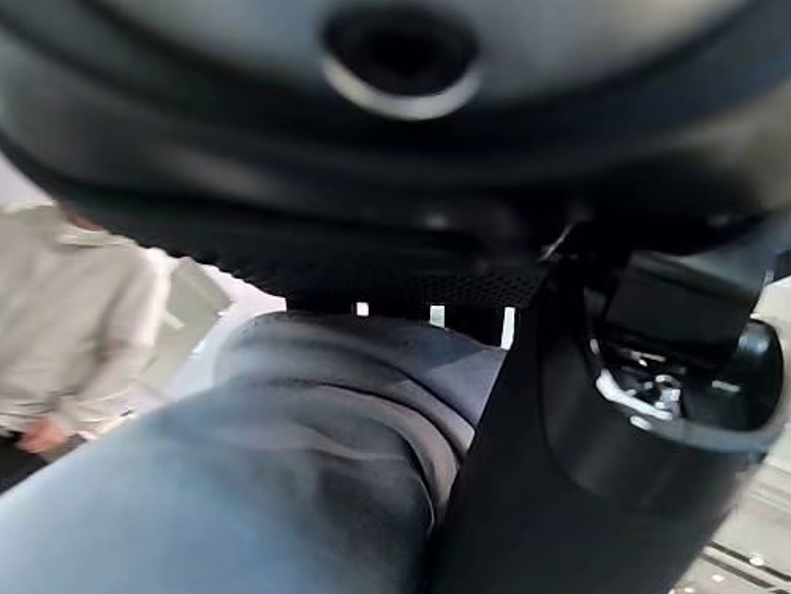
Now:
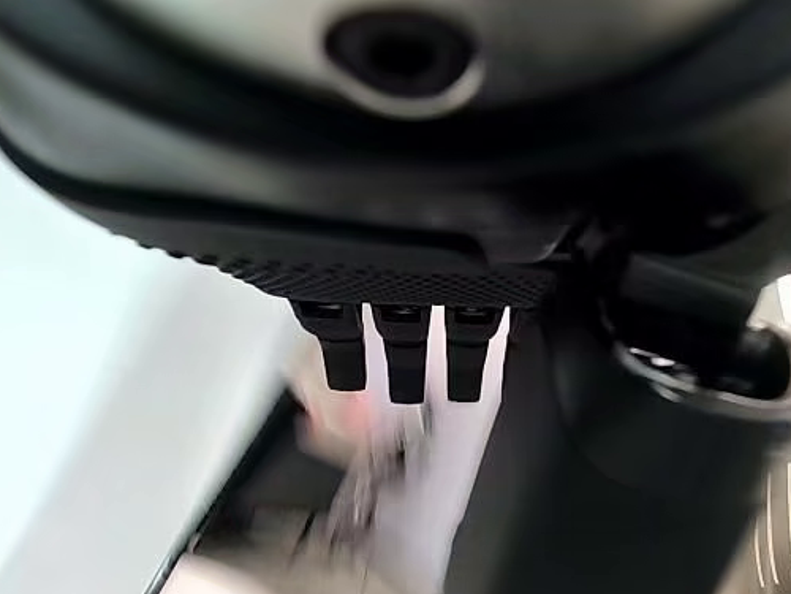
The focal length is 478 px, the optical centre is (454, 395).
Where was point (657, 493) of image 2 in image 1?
on the gripper
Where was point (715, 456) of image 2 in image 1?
on the gripper
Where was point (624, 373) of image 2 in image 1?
on the gripper
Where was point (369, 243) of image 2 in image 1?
on the gripper
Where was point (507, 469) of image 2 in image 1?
on the gripper
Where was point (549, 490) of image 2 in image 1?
on the gripper
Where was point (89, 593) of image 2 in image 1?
out of view
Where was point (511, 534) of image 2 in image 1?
on the gripper
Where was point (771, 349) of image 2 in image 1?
on the gripper
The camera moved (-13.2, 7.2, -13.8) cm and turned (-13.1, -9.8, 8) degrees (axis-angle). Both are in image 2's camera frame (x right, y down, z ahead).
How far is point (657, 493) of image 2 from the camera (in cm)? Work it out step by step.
In image 1: it moves with the camera, so can't triangulate
Depth ≈ 7.4 cm
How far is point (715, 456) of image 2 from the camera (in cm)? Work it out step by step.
In image 1: it moves with the camera, so can't triangulate
Depth ≈ 7.0 cm
